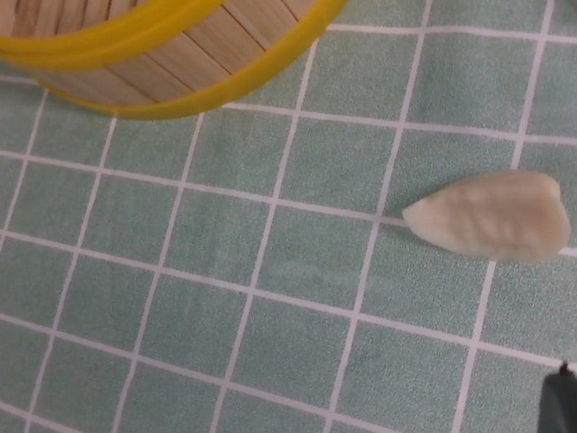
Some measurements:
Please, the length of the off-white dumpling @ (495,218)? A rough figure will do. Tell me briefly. Probably 6cm.
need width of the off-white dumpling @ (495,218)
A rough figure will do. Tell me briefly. Something like 3cm.
